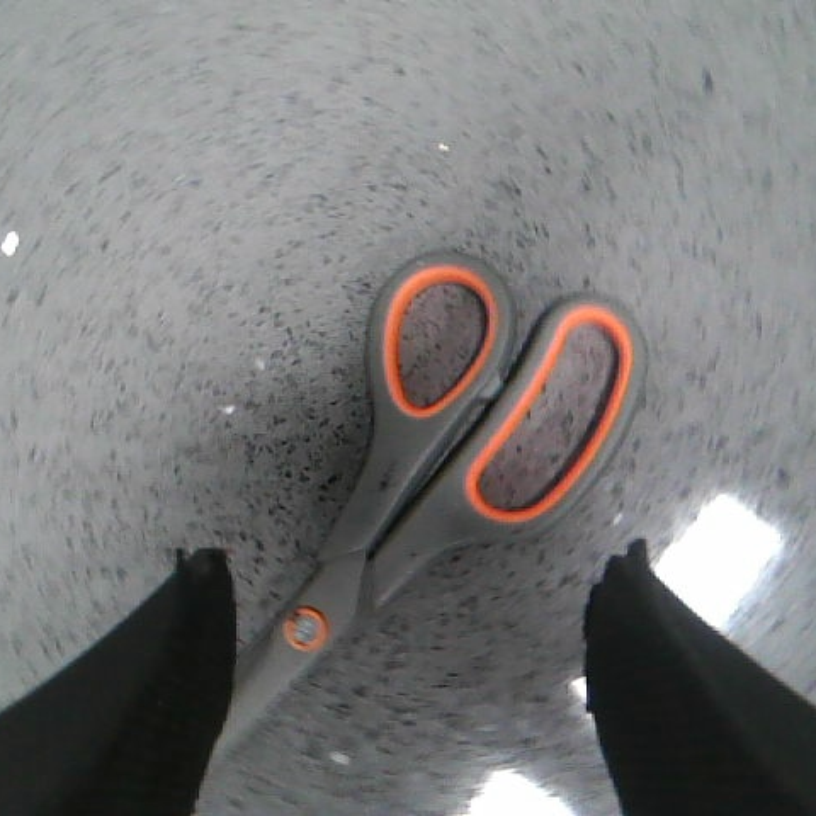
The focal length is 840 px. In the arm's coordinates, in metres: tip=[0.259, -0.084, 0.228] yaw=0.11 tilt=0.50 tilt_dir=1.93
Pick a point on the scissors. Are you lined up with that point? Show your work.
Scissors: at (419, 505)
Spot straight below the gripper: (457, 552)
Gap right in the picture ~ -0.011 m
Gap up in the picture ~ 0.011 m
Picture right, in the arm's axes = (cos(yaw), sin(yaw)) = (cos(0.11), sin(0.11)) = (0.994, 0.110)
Picture up, in the arm's axes = (-sin(yaw), cos(yaw)) = (-0.110, 0.994)
Move = gap right * picture right + gap up * picture up = -0.011 * (0.994, 0.110) + 0.011 * (-0.110, 0.994) = (-0.012, 0.010) m
Target = tip + move = (0.259, -0.084) + (-0.012, 0.010) = (0.247, -0.074) m
Distance to move = sqrt((-0.012)**2 + 0.010**2) = 0.016 m
Lined up (within 0.02 m)? 0.016 < 0.02, so yes
